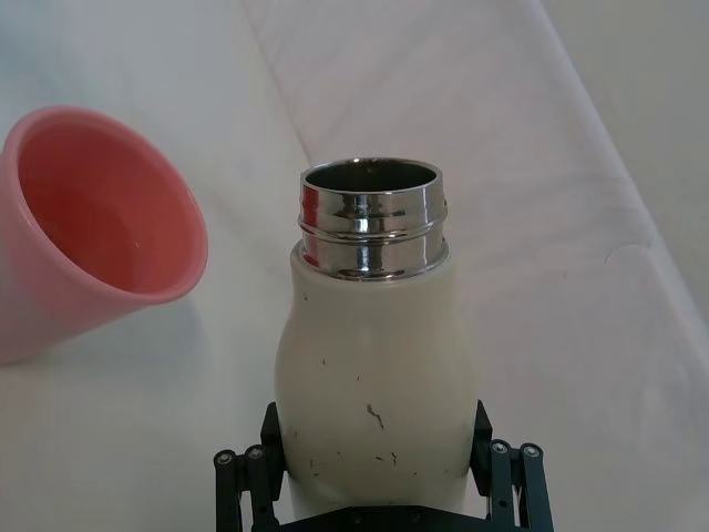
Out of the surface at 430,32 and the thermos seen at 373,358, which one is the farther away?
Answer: The more distant is the surface at 430,32.
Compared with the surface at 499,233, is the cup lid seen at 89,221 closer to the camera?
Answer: Yes
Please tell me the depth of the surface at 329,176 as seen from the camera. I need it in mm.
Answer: The surface at 329,176 sits about 138 millimeters away.
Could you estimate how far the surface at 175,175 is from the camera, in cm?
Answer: Looks like 16 centimeters.
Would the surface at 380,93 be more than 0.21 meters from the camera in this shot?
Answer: Yes
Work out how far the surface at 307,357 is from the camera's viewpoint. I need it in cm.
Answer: Roughly 13 centimeters from the viewpoint.
